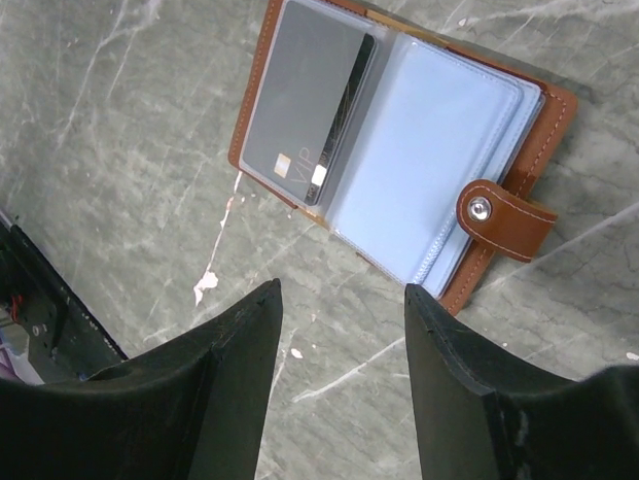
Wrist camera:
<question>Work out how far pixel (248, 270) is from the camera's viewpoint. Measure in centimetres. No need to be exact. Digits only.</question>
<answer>28</answer>
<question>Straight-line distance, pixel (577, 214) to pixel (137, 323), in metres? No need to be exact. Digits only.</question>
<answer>0.33</answer>
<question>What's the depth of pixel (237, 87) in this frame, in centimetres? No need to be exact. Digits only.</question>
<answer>26</answer>
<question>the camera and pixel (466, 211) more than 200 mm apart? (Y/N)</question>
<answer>N</answer>
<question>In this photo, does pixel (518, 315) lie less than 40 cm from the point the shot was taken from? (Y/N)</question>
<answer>Y</answer>
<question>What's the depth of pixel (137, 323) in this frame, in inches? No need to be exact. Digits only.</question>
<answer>15</answer>
